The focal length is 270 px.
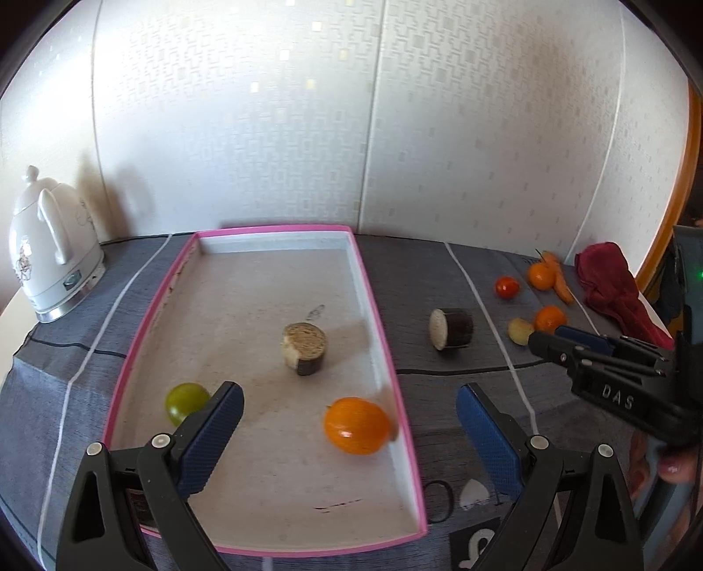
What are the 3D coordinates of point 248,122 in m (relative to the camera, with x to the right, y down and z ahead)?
(-0.114, -0.208, 0.239)

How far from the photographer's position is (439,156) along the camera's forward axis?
0.908ft

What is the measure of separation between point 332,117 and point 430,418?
306mm

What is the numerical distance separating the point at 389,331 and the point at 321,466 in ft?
0.413

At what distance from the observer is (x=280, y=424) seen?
16.0 centimetres

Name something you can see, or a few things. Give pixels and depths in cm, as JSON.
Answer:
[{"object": "orange fruit", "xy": [356, 424], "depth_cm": 13.8}, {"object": "pink-rimmed tray", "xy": [386, 352], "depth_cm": 17.7}]

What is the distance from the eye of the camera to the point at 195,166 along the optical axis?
265 millimetres

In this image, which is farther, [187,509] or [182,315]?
[182,315]

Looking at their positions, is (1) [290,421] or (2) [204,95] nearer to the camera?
(1) [290,421]

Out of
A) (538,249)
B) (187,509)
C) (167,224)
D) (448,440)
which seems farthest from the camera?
(538,249)

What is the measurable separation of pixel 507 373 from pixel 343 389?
146 mm

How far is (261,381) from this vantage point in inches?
7.19

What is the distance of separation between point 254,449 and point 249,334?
98mm

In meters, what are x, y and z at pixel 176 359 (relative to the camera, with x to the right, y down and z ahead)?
(-0.140, 0.044, 0.184)

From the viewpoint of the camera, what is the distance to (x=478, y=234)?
0.351 metres

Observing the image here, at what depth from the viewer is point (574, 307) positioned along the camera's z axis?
11.18 inches

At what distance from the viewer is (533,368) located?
0.683 ft

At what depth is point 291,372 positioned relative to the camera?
0.191 metres
